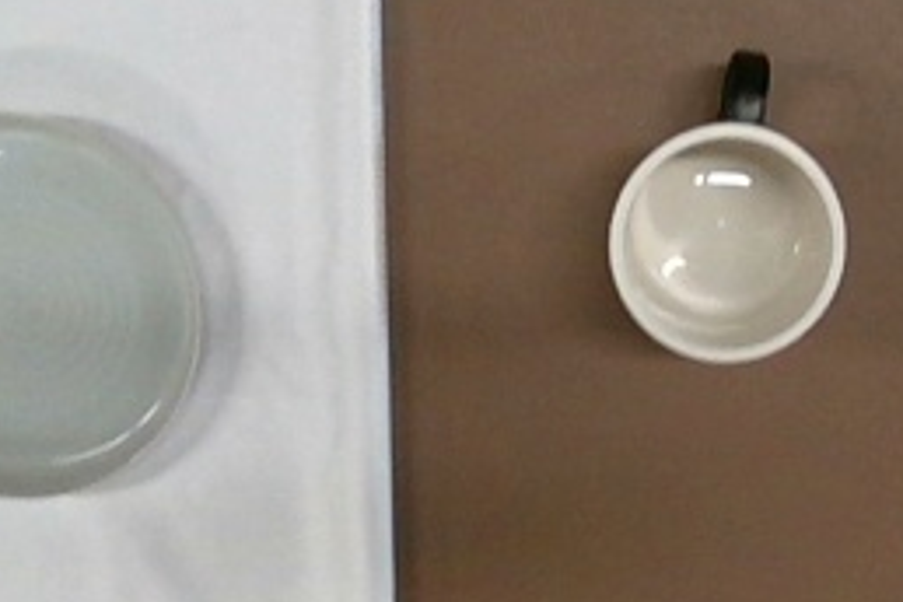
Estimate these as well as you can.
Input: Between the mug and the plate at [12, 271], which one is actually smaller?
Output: The mug
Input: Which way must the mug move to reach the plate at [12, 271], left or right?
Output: Left
